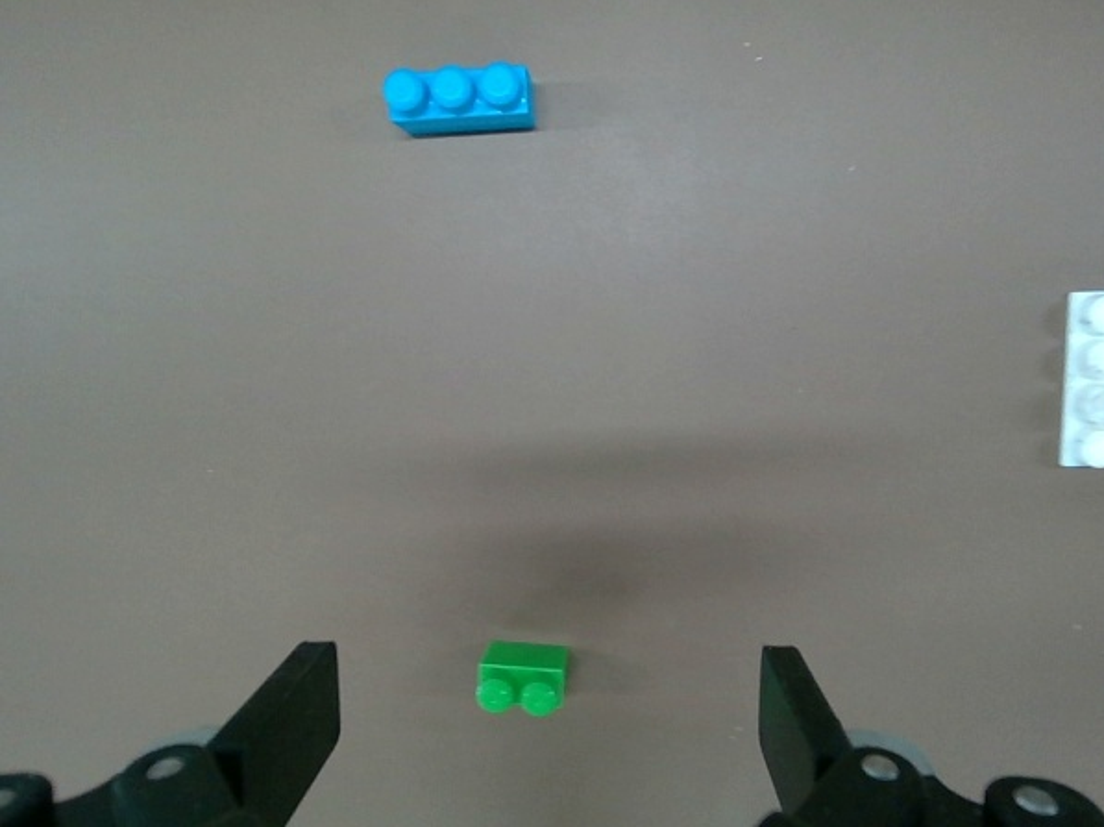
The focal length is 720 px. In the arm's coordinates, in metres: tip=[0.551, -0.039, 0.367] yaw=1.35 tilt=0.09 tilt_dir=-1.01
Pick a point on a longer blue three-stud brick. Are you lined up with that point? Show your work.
Longer blue three-stud brick: at (446, 100)
Where the gripper would land: (616, 398)
Error right in the picture ≈ -0.106 m
Error up in the picture ≈ 0.206 m
Picture right, in the arm's axes = (cos(yaw), sin(yaw)) = (cos(1.35), sin(1.35)) = (0.219, 0.976)
Picture up, in the arm's axes = (-sin(yaw), cos(yaw)) = (-0.976, 0.219)
Move = error right × picture right + error up × picture up = -0.106 × (0.219, 0.976) + 0.206 × (-0.976, 0.219) = (-0.224, -0.058) m
Goal = tip + move = (0.551, -0.039) + (-0.224, -0.058) = (0.327, -0.097) m
Distance to move = √((-0.224)² + (-0.058)²) = 0.231 m
Lined up (within 0.02 m)? 0.231 ≥ 0.02, so no
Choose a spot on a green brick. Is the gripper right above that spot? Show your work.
Green brick: at (524, 674)
Where the gripper would land: (616, 398)
Error right in the picture ≈ -0.070 m
Error up in the picture ≈ -0.200 m
Picture right, in the arm's axes = (cos(yaw), sin(yaw)) = (cos(1.35), sin(1.35)) = (0.219, 0.976)
Picture up, in the arm's axes = (-sin(yaw), cos(yaw)) = (-0.976, 0.219)
Move = error right × picture right + error up × picture up = -0.070 × (0.219, 0.976) + (-0.200) × (-0.976, 0.219) = (0.180, -0.112) m
Goal = tip + move = (0.551, -0.039) + (0.180, -0.112) = (0.731, -0.151) m
Distance to move = √(0.180² + (-0.112)²) = 0.212 m
Lined up (within 0.02 m)? 0.212 ≥ 0.02, so no
